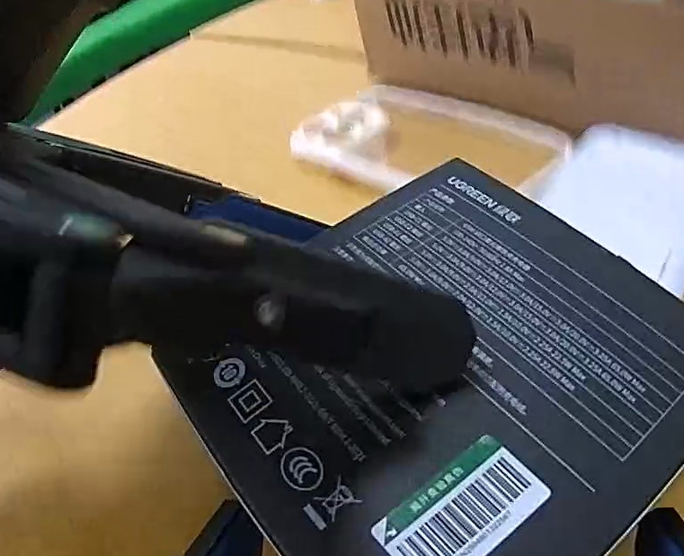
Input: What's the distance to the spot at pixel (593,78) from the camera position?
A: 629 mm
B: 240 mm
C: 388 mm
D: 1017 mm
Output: B
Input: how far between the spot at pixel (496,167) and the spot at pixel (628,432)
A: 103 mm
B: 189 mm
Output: B
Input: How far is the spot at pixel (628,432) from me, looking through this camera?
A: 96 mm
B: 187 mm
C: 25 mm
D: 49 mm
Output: A
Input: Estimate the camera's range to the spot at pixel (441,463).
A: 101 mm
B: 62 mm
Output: A
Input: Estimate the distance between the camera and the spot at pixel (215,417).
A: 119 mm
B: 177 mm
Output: A
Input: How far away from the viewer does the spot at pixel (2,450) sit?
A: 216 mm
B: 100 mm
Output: A
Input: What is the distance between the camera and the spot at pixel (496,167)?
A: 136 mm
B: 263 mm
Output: B
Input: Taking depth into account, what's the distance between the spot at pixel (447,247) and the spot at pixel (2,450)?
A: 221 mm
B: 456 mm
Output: A
